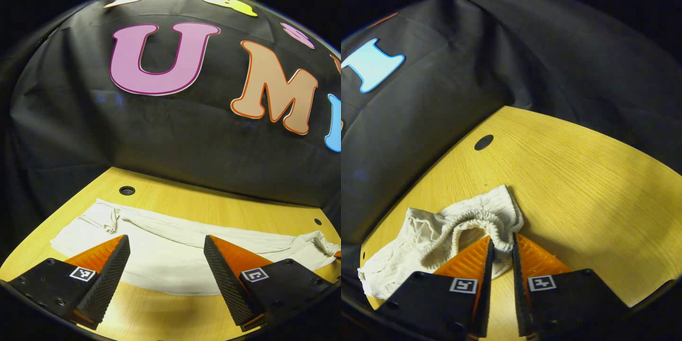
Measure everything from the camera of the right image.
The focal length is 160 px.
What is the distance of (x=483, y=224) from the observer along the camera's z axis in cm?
14.1

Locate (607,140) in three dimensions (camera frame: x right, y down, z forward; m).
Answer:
(0.139, -0.050, 0.185)

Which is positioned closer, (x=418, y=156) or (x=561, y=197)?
(x=561, y=197)

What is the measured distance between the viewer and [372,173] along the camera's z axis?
0.33 metres

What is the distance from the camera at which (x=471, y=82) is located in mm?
364

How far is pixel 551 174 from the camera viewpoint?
0.20m

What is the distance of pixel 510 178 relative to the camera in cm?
23.8

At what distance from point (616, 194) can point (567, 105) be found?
56.3 cm

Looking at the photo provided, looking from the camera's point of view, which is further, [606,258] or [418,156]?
[418,156]

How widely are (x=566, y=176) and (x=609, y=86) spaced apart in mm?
439

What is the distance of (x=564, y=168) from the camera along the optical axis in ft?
0.65

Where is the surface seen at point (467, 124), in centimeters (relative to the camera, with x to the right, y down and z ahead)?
(-13.2, -16.2, 43.5)

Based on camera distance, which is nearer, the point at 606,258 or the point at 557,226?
the point at 606,258

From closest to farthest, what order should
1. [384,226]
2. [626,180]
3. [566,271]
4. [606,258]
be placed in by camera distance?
[566,271] → [606,258] → [626,180] → [384,226]

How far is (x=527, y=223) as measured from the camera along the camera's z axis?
17.2 centimetres

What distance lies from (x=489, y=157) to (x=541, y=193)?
0.15m

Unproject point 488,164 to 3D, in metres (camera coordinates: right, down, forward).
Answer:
(-0.043, -0.012, 0.289)

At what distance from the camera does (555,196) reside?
179 mm

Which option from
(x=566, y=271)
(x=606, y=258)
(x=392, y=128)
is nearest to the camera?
(x=566, y=271)

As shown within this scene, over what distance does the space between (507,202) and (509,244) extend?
7.5 cm

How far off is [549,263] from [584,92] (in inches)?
24.09

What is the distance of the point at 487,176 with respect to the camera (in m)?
0.27

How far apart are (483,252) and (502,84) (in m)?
0.50
